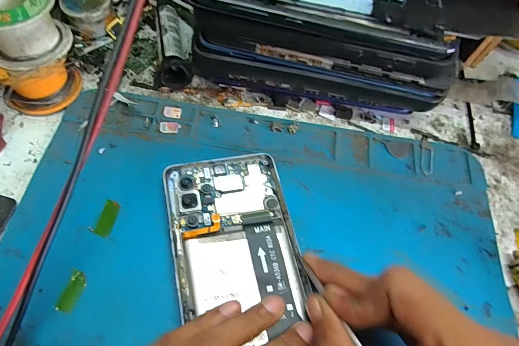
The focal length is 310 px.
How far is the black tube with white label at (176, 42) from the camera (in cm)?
24.0
